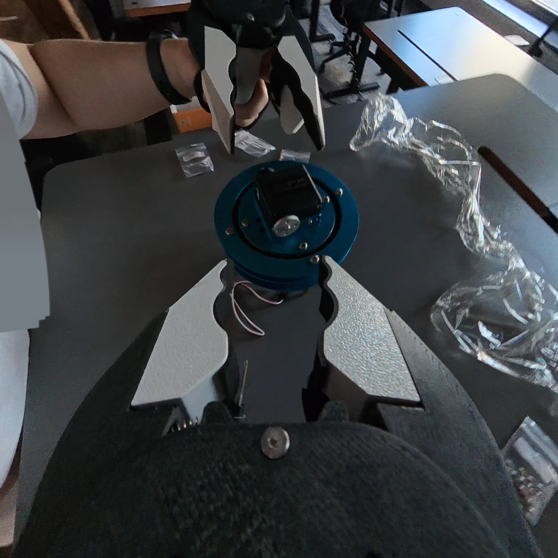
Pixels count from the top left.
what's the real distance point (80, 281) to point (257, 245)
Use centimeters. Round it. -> about 21 centimeters
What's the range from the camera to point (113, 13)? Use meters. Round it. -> about 1.79 meters
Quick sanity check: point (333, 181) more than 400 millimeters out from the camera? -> nope
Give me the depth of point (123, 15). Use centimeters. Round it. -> about 167 centimeters
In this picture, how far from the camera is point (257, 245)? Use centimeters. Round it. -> about 18 centimeters
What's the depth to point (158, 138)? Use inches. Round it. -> about 39 inches
